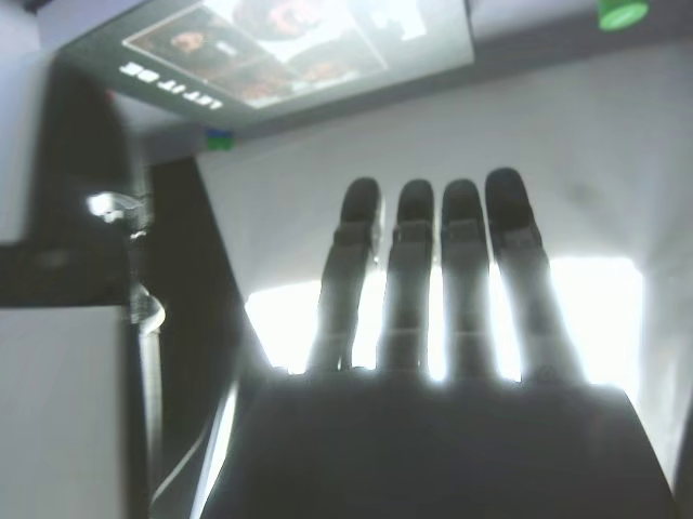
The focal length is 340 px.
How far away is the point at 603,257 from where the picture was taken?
1.225 ft

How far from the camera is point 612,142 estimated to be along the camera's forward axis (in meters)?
0.35

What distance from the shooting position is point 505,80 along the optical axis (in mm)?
375

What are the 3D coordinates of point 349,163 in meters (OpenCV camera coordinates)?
(-0.025, -0.126, 0.434)

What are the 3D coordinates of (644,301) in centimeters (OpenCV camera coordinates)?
(31.1, 4.3, 37.2)

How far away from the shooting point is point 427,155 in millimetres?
409

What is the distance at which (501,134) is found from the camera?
38.4 cm

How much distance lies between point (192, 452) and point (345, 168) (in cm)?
39.2

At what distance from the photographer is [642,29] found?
32.5 centimetres

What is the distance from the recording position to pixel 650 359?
382 mm

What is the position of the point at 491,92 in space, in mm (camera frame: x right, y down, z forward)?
(139, -194, 381)

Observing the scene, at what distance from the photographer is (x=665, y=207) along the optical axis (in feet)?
1.14

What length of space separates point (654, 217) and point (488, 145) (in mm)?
193

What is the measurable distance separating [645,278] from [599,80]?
0.726 ft

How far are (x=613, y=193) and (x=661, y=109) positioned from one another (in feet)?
0.31

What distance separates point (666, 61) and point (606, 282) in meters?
0.24

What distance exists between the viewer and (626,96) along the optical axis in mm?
344

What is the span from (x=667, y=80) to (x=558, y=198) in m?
0.15
